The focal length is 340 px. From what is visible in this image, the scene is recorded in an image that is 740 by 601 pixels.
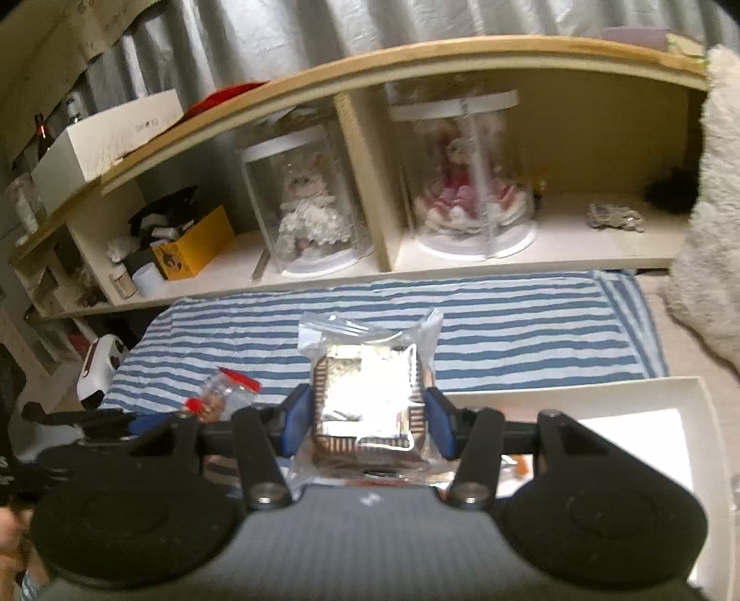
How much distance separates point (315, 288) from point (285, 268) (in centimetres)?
7.5

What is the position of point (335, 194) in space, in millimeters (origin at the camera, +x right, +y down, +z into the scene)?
(-50, -171, 476)

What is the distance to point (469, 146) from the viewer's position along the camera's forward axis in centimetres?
36.4

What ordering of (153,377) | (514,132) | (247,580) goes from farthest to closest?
(153,377) → (514,132) → (247,580)

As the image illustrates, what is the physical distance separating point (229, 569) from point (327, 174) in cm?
48.4

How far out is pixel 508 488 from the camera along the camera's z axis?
0.24 m

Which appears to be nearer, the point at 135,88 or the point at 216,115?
the point at 216,115

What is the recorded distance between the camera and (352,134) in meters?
0.36

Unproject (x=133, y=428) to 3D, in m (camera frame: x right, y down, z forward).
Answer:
(-0.185, 0.091, 0.212)

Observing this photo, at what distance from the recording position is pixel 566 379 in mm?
291

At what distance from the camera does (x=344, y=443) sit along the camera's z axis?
0.12 metres

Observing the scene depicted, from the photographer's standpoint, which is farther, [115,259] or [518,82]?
[115,259]

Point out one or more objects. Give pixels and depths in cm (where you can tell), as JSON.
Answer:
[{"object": "clear bag", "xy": [370, 384]}, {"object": "shelf", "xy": [463, 51], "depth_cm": 26.9}]

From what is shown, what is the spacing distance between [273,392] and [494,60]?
0.44 metres

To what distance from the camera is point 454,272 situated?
0.45 metres

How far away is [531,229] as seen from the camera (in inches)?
18.61

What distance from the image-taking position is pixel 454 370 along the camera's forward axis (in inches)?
13.49

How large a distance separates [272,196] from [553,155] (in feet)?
1.68
